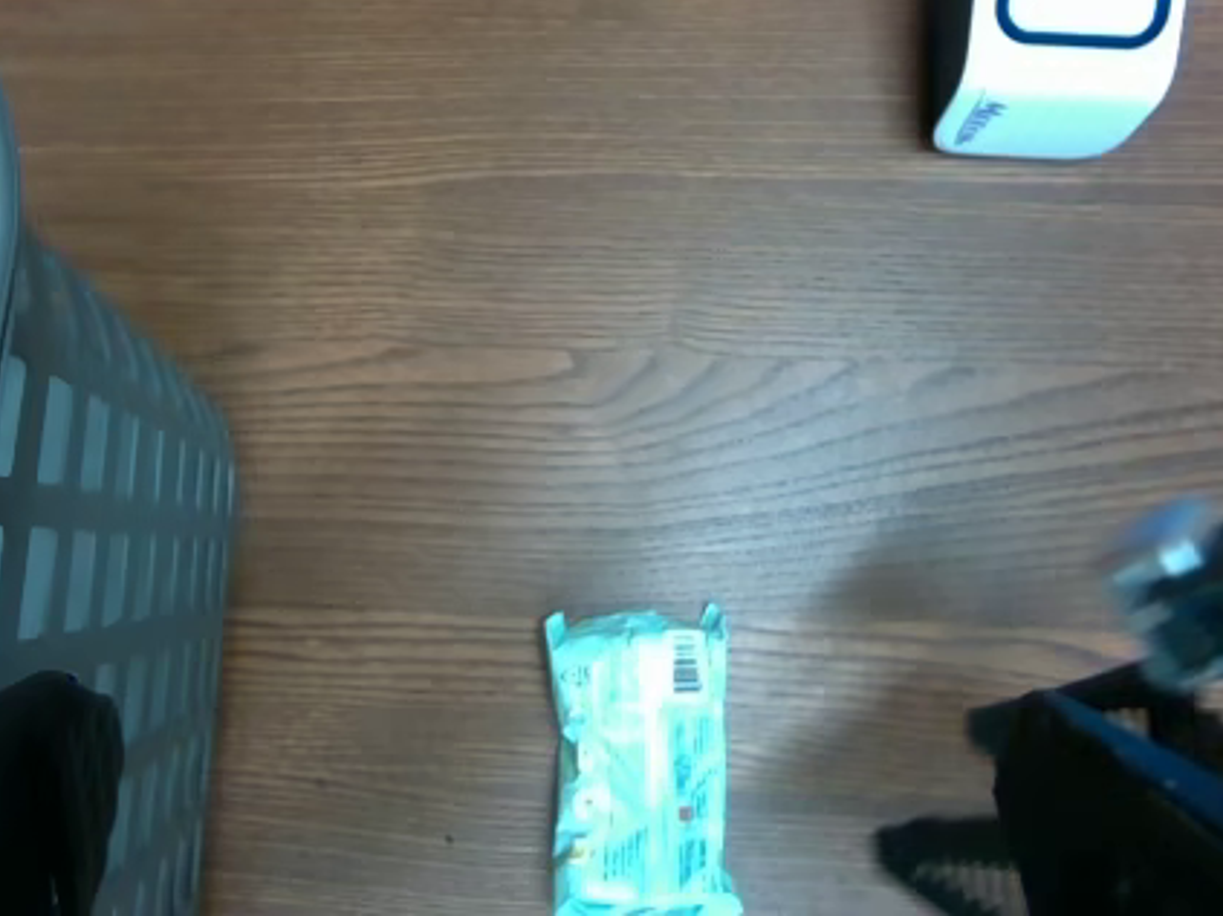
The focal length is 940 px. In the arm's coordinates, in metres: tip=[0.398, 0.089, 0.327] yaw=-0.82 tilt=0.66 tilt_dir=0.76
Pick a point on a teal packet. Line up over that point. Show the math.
Teal packet: at (640, 660)
Going straight down, the gripper lands at: (552, 624)
Error right in the image ≈ 0.037 m
Error up in the image ≈ -0.014 m
Image right, in the arm's axes = (cos(yaw), sin(yaw)) = (cos(-0.82), sin(-0.82)) = (0.682, -0.731)
Image up, in the arm's axes = (-sin(yaw), cos(yaw)) = (0.731, 0.682)
Move = error right × image right + error up × image up = 0.037 × (0.682, -0.731) + (-0.014) × (0.731, 0.682) = (0.015, -0.037) m
Goal = tip + move = (0.398, 0.089) + (0.015, -0.037) = (0.413, 0.052) m
Length of the move = √(0.015² + (-0.037)²) = 0.040 m
Lined up before moving (within 0.02 m)? 0.040 ≥ 0.02, so no
